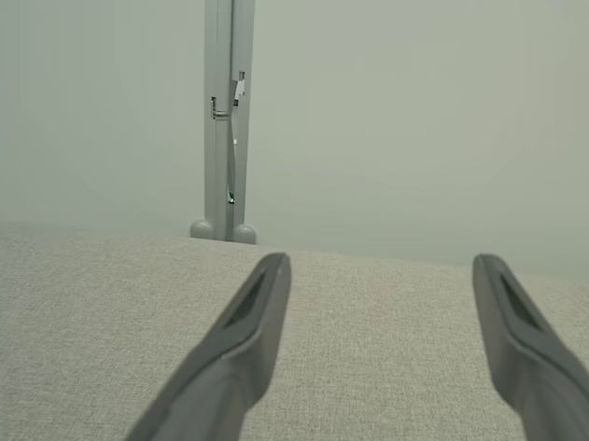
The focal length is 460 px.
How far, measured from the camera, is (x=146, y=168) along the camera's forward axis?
2.237 ft

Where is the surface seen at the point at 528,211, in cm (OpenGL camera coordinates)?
(37.3, 1.6, -68.1)

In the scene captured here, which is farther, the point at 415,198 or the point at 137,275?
the point at 415,198

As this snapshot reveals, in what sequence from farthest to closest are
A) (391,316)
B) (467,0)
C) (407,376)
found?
(467,0) → (391,316) → (407,376)

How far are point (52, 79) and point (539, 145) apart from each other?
2.224ft

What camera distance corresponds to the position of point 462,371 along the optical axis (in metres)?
0.296

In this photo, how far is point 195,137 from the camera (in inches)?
26.08

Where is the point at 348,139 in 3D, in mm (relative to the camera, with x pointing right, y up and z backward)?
(80, 119, -665)

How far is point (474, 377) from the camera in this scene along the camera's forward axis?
291mm

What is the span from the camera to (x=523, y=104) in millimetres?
620

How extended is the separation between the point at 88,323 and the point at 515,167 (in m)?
0.598

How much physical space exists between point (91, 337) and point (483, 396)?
0.262 metres

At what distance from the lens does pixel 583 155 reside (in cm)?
63.7

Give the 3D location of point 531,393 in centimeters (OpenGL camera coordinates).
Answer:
(3.9, -2.9, -6.8)

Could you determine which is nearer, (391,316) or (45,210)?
(391,316)

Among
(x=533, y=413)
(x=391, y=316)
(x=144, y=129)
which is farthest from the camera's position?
(x=144, y=129)

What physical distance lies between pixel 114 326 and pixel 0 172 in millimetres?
481

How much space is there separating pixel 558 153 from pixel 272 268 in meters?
0.686

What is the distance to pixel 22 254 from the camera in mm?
421

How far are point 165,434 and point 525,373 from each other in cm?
5.7

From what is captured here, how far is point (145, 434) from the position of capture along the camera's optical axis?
0.215 ft

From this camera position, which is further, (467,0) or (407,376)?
(467,0)

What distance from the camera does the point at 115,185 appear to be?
69.3cm
